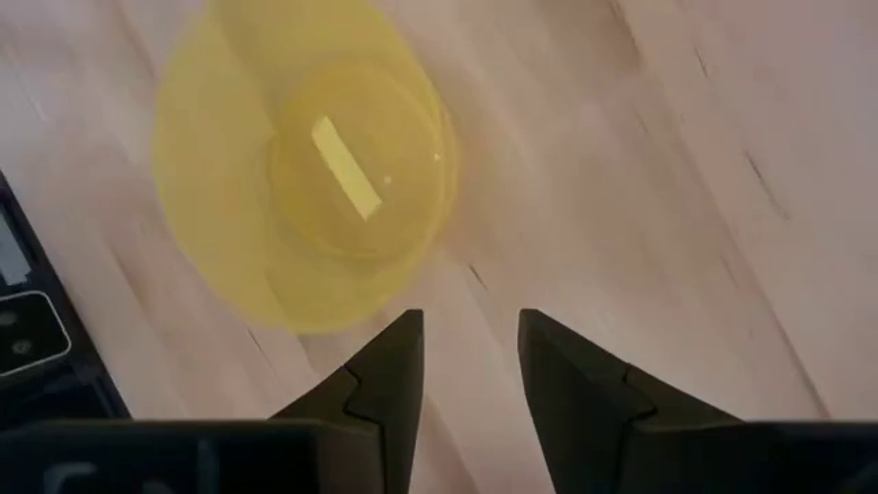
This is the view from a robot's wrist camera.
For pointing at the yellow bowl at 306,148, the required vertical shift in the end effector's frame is up.
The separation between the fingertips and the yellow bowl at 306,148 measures 12.5 centimetres.
